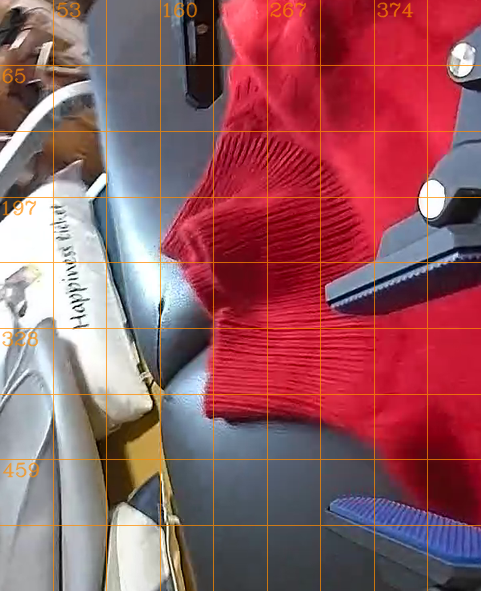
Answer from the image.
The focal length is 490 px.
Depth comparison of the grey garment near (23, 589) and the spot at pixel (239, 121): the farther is the grey garment near (23, 589).
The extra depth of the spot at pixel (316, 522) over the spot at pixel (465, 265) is 11.3cm.
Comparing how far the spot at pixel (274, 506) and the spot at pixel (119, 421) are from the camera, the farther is the spot at pixel (119, 421).
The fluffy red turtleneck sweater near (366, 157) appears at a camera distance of 21.9cm.
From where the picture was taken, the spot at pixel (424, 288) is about 9.5cm away.
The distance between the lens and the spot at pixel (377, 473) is 18.7cm.
